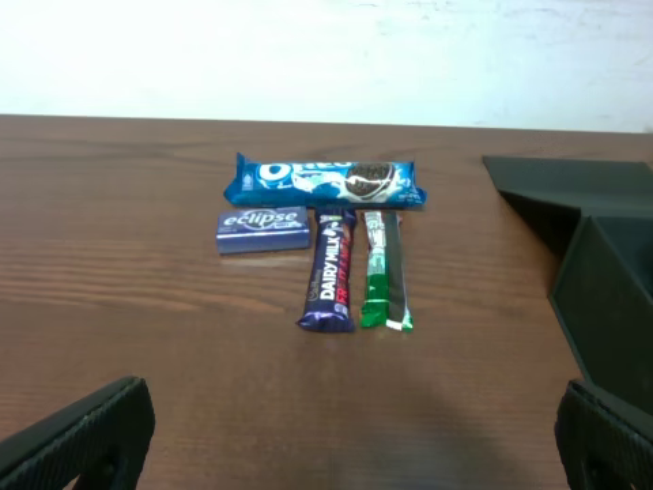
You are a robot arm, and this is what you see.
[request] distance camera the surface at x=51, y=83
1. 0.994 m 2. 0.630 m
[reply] 2
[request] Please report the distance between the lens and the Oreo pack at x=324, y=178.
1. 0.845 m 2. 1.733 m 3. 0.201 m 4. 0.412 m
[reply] 4
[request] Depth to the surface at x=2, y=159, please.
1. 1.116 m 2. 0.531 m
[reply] 2
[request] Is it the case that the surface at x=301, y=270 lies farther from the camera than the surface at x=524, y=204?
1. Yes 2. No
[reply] 2
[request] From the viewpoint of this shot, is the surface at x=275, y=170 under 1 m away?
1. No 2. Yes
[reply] 2
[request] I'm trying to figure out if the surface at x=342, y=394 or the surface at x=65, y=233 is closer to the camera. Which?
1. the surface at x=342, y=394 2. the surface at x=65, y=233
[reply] 1
